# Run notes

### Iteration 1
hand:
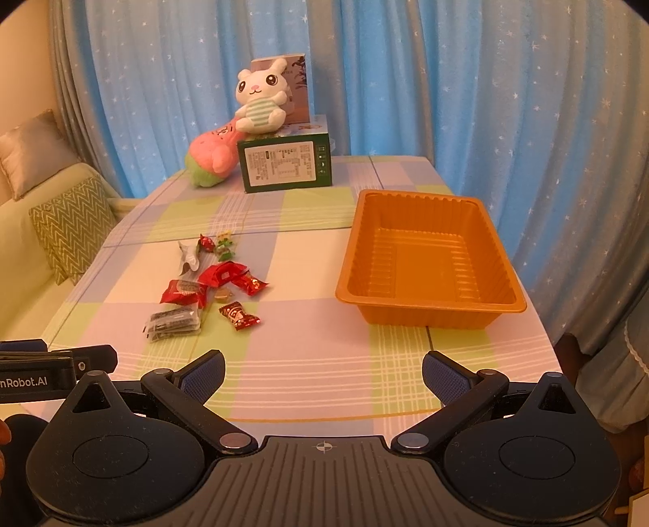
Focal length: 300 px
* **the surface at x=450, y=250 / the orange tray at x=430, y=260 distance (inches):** 1.9
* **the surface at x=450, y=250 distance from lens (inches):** 18.6
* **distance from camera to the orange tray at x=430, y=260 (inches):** 17.9

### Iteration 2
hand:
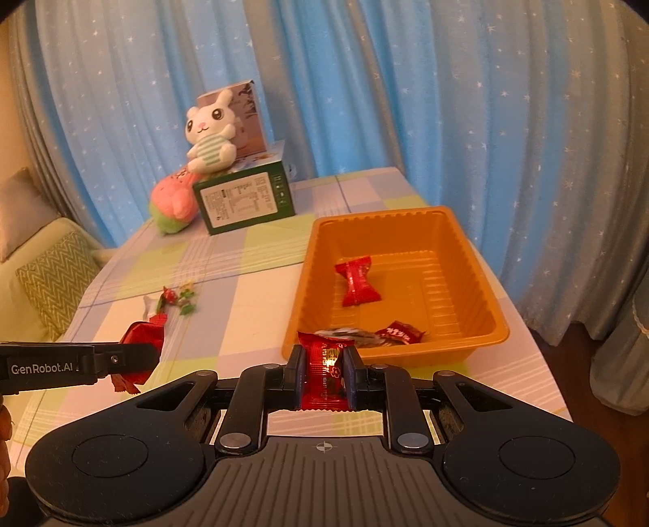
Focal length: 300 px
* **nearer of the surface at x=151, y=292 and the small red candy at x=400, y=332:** small red candy at x=400, y=332
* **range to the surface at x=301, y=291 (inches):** 13.7
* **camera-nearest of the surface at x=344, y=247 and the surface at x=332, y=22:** surface at x=344, y=247

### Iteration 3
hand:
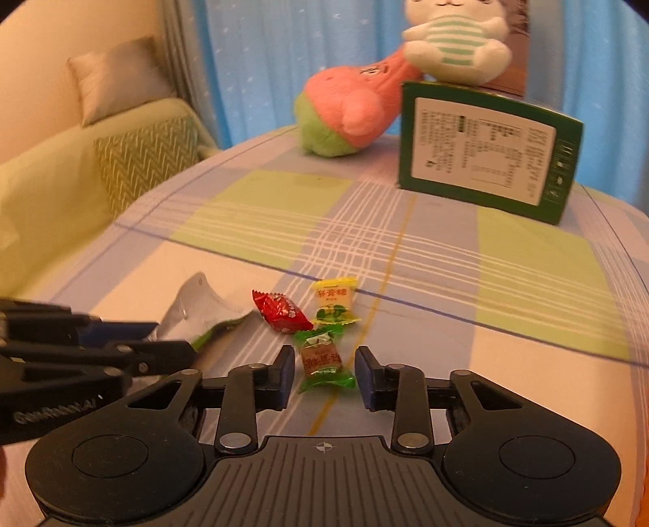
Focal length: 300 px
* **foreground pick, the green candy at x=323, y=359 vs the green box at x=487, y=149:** green candy

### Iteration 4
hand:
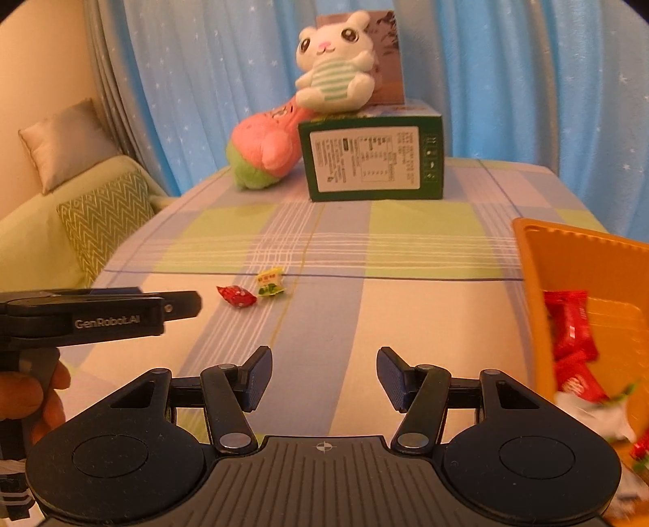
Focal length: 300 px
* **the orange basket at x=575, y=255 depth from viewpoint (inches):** 8.7
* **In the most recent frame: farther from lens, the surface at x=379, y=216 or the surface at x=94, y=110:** surface at x=94, y=110
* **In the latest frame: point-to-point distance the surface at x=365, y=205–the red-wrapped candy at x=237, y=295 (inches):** 9.2
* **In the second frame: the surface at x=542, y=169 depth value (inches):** 28.6
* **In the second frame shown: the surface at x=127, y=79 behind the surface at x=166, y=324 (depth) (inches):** 12.0
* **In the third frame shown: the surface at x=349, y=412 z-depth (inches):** 6.0
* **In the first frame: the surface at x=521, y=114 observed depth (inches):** 25.3
